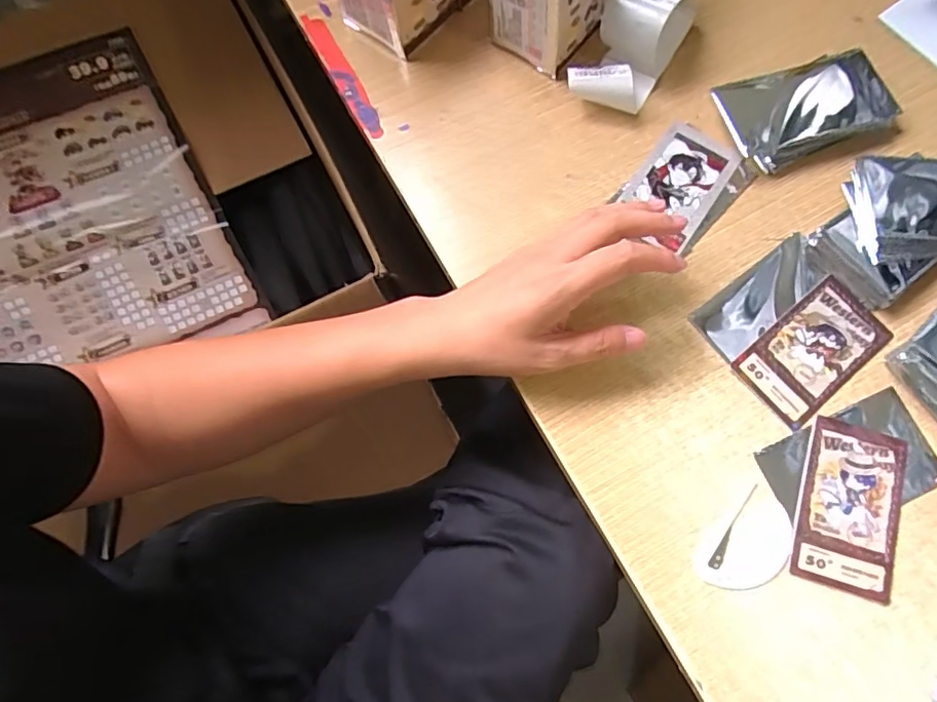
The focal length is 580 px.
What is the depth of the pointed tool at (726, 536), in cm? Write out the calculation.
Edge pixels: (755, 483), (711, 570)
True span across the line of sight ≈ 6.5 cm
Span in the image = √((755 - 711)² + (570 - 483)²) = 97 px
Distance = focal length × true span / span in the image = 580 × 6.5 / 97 = 38.9 cm
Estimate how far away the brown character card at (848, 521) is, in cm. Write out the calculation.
Edge pixels: (859, 427), (838, 589)
True span across the line of sight ≈ 11.0 cm
Span in the image = √((859 - 838)² + (589 - 427)²) = 163 px
Distance = focal length × true span / span in the image = 580 × 11.0 / 163 = 39.1 cm
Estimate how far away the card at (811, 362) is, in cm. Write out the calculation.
Edge pixels: (762, 400), (862, 304)
True span across the line of sight ≈ 10.2 cm
Span in the image = √((862 - 762)² + (400 - 304)²) = 139 px
Distance = focal length × true span / span in the image = 580 × 10.2 / 139 = 42.6 cm
